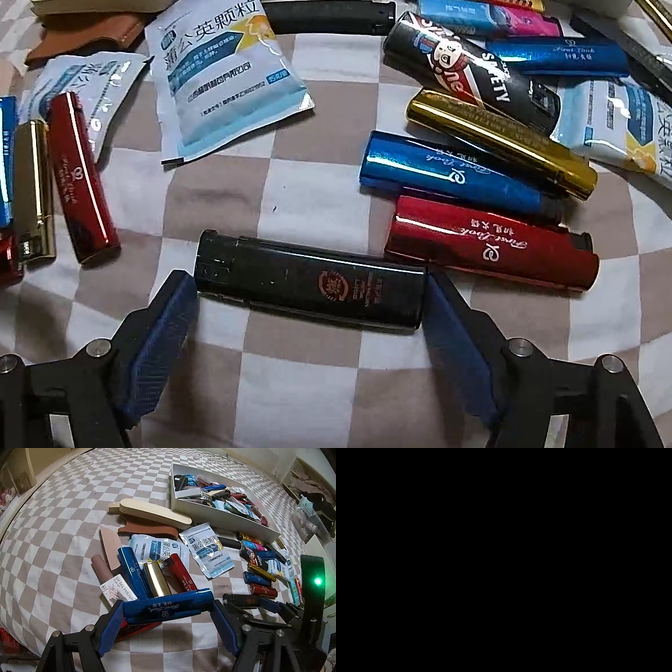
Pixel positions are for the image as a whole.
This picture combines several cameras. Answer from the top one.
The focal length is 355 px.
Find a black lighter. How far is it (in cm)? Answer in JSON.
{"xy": [313, 282], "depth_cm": 10.8}
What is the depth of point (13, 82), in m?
0.166
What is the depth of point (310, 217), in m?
0.125
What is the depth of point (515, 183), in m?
0.111
